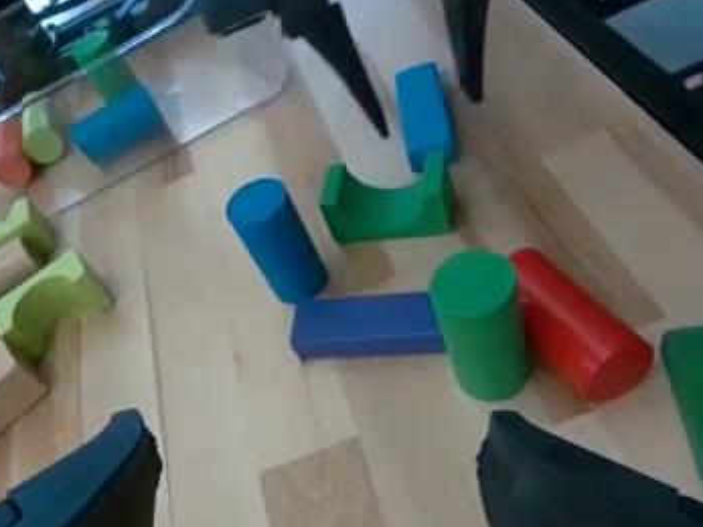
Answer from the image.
The distance from the fingertips to the blue cylinder at pixel (276, 240) is twenty centimetres.
The dark blue bar lies roughly nineteen centimetres from the fingertips.
The remaining forward travel before the fingers are even with the green cylinder at pixel (481, 325) is eleven centimetres.
To center on the green cylinder at pixel (481, 325), the arm must translate right.
Measured at the fingertips, my distance to the red cylinder at pixel (580, 327) is seventeen centimetres.
